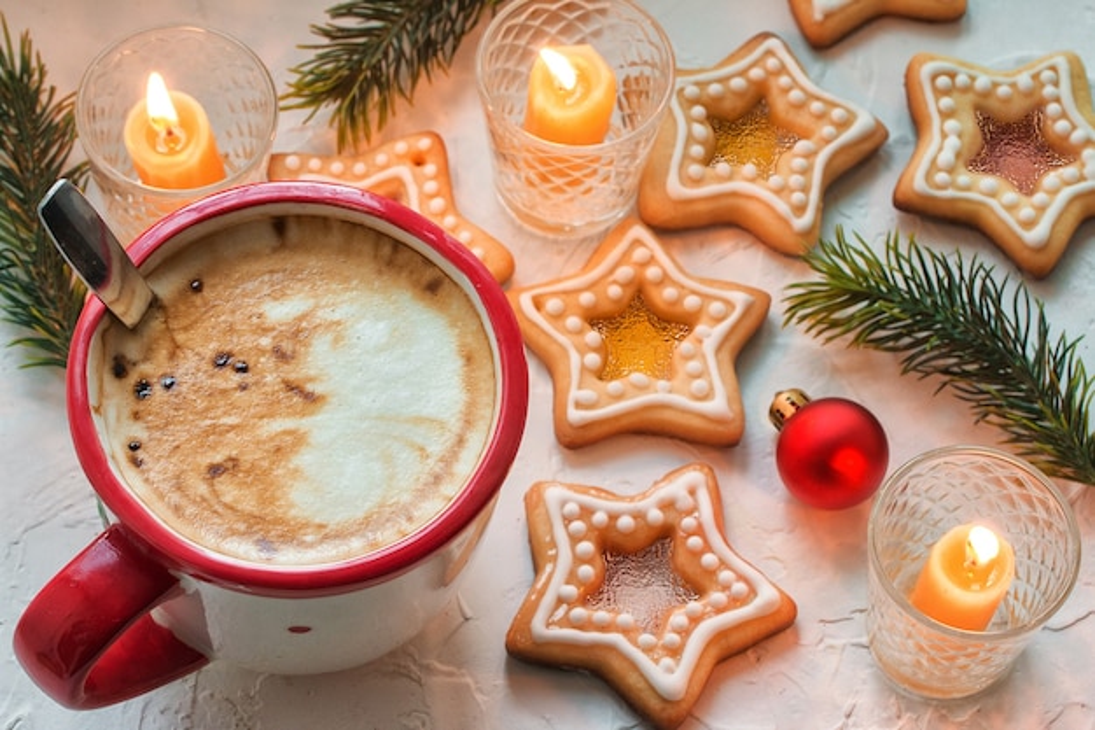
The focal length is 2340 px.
The scene depth at the red mug @ column 240, row 597 is 47.8 centimetres.
From the look of it, the lit candle @ column 172, row 140 is 57.5 centimetres from the camera.
The red christmas ornament ball @ column 828, row 450 has a depth from the camera of 55.7 centimetres.
Measured from the camera, the gingerbread star cookie @ column 641, row 345 is 59.2 centimetres away.
The distance from the camera to the glass candle holder @ column 924, row 526 comes out to 56.6 centimetres.
